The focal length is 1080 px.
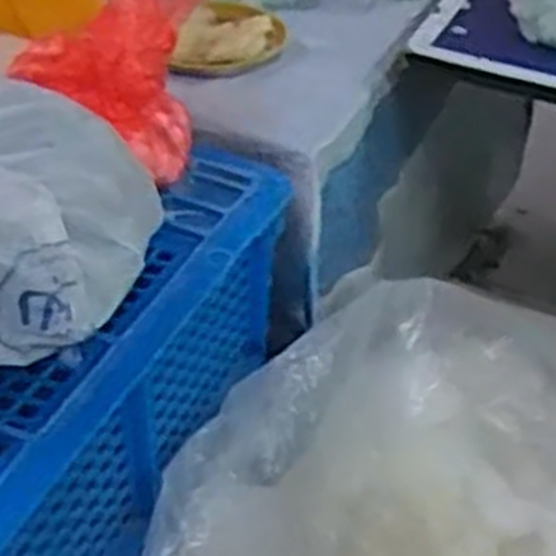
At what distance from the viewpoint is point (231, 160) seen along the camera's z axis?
814 mm

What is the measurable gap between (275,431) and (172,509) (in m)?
0.097

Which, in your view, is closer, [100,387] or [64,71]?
[100,387]

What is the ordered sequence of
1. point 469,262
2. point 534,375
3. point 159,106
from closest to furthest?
point 159,106 < point 534,375 < point 469,262

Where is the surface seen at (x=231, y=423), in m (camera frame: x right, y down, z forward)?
(-0.031, 0.098, 0.732)

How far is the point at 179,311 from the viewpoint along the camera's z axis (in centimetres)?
69.5

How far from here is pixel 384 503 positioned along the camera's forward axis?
0.824 metres

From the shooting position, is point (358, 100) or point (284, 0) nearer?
point (358, 100)

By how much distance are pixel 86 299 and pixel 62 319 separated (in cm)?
1.8

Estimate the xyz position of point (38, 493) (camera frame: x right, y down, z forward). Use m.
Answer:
(-0.131, 0.118, 0.589)

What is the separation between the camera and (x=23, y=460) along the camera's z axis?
59.1 centimetres

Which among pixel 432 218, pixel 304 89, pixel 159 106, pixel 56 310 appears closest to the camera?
pixel 56 310

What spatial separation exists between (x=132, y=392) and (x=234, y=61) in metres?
0.376

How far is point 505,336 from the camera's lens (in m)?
0.846

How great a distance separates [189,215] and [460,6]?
38.4cm

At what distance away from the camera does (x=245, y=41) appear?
3.050 ft

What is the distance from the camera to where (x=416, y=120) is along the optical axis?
1.096 meters

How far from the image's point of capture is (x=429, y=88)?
42.76 inches

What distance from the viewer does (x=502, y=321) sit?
85.6 centimetres

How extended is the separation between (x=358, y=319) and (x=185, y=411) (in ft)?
0.475

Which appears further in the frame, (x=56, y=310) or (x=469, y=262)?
(x=469, y=262)

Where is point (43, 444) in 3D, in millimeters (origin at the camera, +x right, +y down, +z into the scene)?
(-132, 94, 601)

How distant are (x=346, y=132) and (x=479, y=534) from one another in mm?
333
